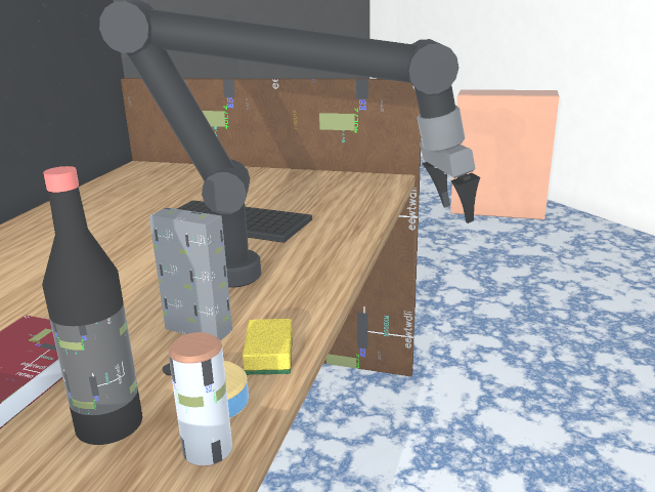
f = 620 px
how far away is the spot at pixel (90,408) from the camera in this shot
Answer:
about 65.2 cm
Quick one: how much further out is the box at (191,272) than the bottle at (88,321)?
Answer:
about 21.9 cm
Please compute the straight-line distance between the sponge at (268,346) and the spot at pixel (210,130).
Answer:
about 36.1 cm
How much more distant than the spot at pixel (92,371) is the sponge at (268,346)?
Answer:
about 16.0 cm
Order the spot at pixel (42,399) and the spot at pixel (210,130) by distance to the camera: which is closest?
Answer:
the spot at pixel (42,399)
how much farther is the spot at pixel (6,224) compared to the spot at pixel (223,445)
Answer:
about 68.5 cm
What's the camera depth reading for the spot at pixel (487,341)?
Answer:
about 198.3 cm
